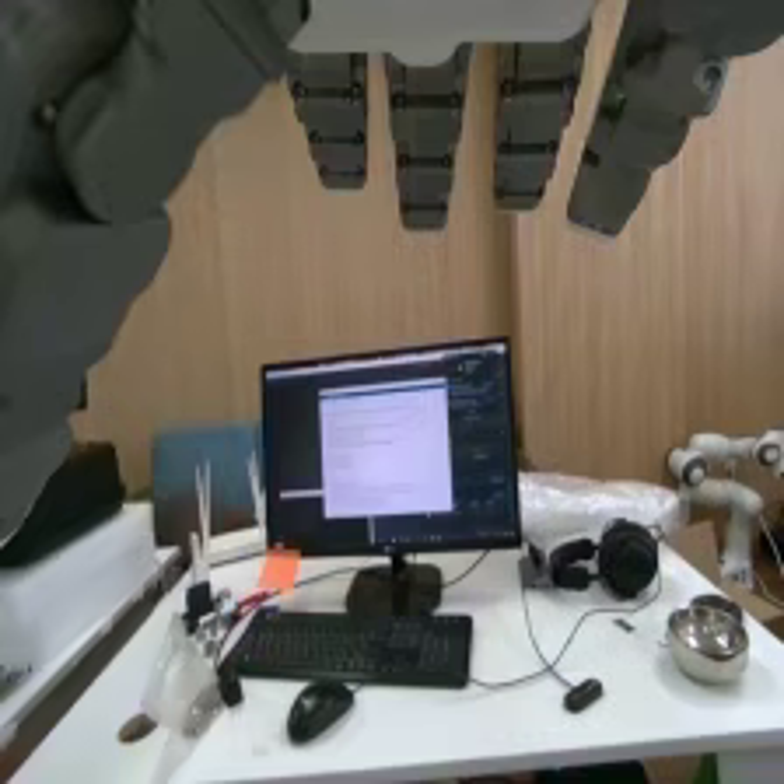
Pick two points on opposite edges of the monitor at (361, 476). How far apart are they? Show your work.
Actual span: about 53.4 cm
Opposite edges: (268, 482), (516, 467)
Span in pixels = sqrt((516 - 268)^2 + (482 - 467)^2) = 248 px
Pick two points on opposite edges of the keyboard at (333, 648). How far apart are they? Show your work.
Actual span: about 42.3 cm
Opposite edges: (239, 646), (467, 653)
Span in pixels = sqrt((467 - 239)^2 + (653 - 646)^2) = 228 px
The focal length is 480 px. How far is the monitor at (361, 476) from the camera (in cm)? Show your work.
Depth = focal length * actual span / span in pixels = 480 * 53.4 / 248 = 103.4 cm
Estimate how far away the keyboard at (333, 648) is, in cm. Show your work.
Depth = focal length * actual span / span in pixels = 480 * 42.3 / 228 = 89.1 cm
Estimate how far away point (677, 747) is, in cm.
64.9
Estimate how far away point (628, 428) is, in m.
2.528
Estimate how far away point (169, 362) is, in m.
2.681
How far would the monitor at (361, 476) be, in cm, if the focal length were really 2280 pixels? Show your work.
Depth = focal length * actual span / span in pixels = 2280 * 53.4 / 248 = 490.9 cm
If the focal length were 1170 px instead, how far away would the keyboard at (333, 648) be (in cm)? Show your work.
Depth = focal length * actual span / span in pixels = 1170 * 42.3 / 228 = 217.1 cm
